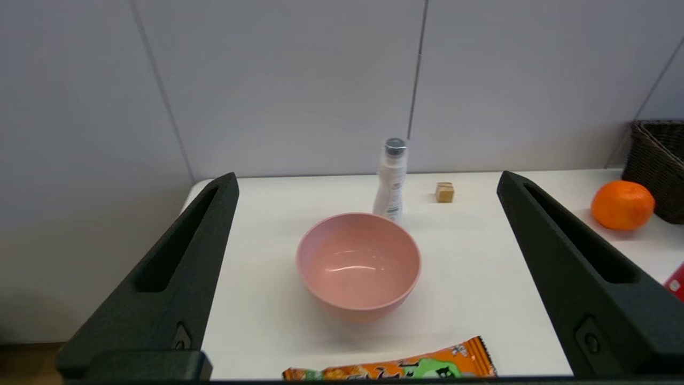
Prompt: Distance, the pink bowl seen at column 358, row 264 to the table seen at column 480, row 277?
Response: A string stretched from the pink bowl seen at column 358, row 264 to the table seen at column 480, row 277 would measure 17.2 centimeters.

Prompt: Could you estimate how far the table seen at column 480, row 277 is from the camera?
Response: The depth at the table seen at column 480, row 277 is 47.8 centimeters.

Prompt: From where the camera sits, does the spot at pixel column 641, row 227 lie nearer than the spot at pixel column 237, row 337? Reply YES or NO.
Response: NO

